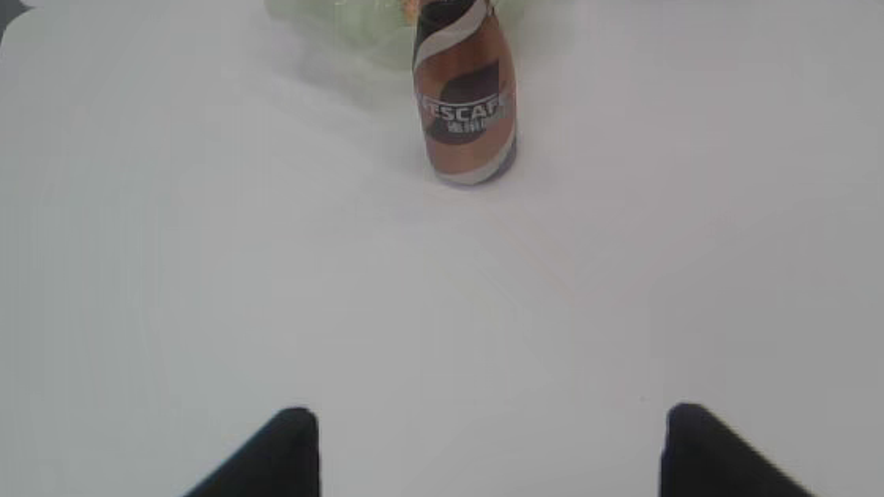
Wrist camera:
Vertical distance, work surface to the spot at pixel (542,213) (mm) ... 0
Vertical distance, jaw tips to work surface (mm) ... 242
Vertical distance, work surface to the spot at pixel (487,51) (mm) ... 96
